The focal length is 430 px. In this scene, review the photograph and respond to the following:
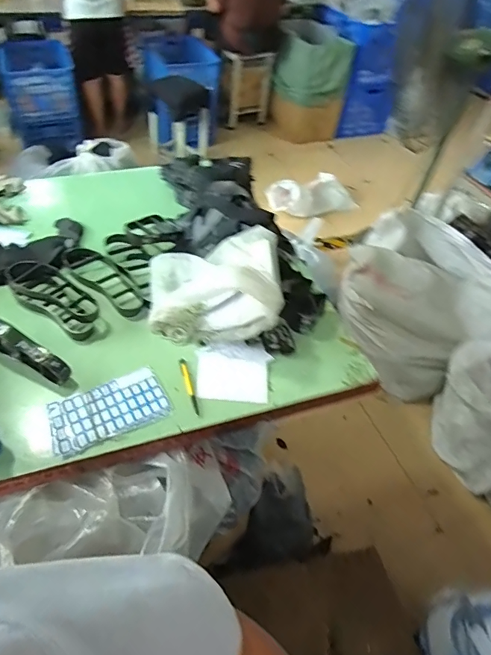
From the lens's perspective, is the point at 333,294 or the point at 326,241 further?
the point at 326,241

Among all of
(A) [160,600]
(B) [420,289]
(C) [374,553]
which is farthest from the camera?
(B) [420,289]

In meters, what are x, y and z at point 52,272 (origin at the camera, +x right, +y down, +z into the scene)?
(-0.507, -0.145, 1.097)

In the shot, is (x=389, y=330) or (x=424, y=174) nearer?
(x=389, y=330)

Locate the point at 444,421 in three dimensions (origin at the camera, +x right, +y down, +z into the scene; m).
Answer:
(0.719, 0.333, 1.675)

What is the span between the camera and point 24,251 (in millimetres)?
1125

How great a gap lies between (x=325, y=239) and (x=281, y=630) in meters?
1.89

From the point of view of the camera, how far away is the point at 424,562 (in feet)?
4.91

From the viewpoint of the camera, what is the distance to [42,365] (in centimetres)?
91.3

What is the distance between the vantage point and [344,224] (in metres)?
2.68

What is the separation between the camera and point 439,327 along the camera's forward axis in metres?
1.68

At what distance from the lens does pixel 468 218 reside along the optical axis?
6.367ft

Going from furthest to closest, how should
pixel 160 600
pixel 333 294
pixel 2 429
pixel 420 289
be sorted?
pixel 333 294 > pixel 420 289 > pixel 2 429 > pixel 160 600

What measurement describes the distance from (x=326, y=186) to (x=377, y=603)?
2.10 meters

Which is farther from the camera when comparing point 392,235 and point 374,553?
point 392,235

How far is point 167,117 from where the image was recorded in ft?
8.63

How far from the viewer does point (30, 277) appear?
3.473 ft

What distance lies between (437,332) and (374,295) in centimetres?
25.9

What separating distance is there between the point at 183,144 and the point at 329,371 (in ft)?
7.08

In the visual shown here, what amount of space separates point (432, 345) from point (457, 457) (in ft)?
1.32

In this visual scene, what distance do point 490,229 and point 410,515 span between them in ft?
3.98

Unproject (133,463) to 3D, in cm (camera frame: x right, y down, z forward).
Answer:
(-22.1, 26.5, 86.9)

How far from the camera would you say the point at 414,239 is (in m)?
1.78
